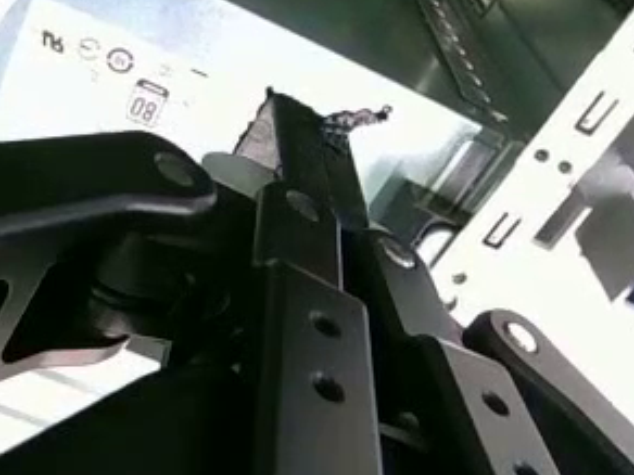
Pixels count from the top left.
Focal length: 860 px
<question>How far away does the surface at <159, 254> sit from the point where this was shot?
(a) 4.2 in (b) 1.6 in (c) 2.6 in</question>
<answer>a</answer>
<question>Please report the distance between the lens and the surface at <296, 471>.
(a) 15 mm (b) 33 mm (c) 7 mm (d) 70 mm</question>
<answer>d</answer>
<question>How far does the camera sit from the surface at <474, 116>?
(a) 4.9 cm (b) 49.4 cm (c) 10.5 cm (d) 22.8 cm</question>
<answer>d</answer>
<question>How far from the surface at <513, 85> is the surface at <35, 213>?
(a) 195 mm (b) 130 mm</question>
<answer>a</answer>
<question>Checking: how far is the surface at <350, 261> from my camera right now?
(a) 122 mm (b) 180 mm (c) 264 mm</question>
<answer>a</answer>
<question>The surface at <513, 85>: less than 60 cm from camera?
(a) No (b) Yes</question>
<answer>b</answer>
